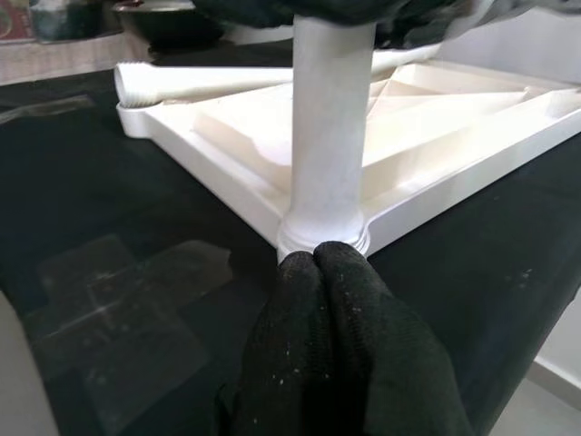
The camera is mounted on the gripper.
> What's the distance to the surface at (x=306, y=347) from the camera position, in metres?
0.061m
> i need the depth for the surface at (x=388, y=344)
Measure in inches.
2.3in
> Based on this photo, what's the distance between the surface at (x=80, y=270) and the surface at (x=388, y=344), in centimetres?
21.8cm
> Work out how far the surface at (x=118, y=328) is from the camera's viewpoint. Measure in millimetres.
185mm
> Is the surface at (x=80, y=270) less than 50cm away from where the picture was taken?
yes
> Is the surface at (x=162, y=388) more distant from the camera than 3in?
yes
